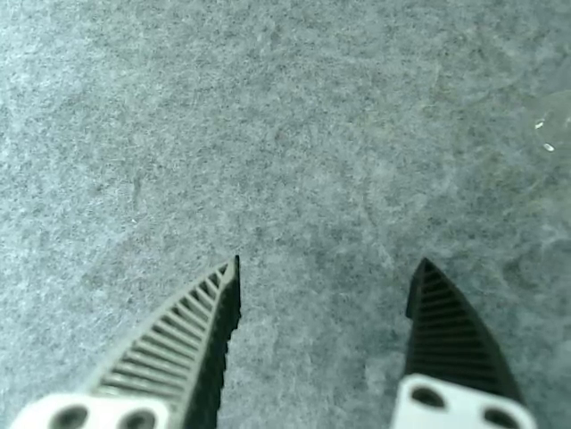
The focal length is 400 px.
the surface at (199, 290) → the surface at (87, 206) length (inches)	4.8
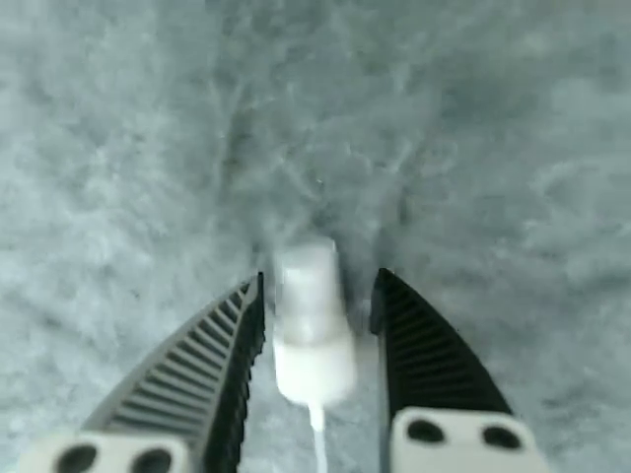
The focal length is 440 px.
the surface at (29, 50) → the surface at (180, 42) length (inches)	1.4
